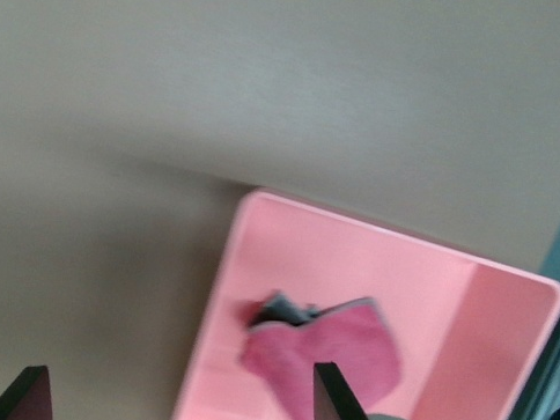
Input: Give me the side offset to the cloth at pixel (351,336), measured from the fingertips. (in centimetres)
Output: 14.2 right
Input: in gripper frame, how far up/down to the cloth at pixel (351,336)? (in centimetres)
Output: 8.9 down
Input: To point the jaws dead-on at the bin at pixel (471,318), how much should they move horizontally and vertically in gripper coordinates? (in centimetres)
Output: 25.4 right, then 7.2 down
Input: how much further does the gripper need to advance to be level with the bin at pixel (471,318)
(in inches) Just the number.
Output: 9.5
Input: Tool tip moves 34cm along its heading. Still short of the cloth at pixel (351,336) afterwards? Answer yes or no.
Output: No
